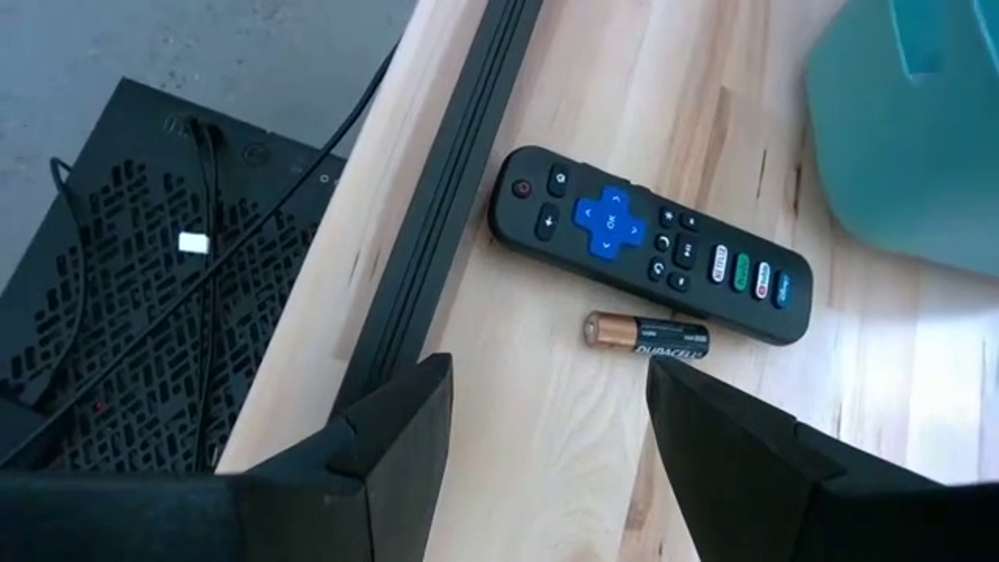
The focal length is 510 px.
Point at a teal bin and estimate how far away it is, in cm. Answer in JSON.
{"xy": [921, 142], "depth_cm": 17.7}
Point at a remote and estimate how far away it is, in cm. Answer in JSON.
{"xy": [651, 245], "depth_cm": 18.9}
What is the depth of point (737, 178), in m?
0.231
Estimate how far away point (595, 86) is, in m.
0.218
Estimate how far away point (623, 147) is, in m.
0.216
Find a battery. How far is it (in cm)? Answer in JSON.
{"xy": [648, 334], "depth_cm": 18.9}
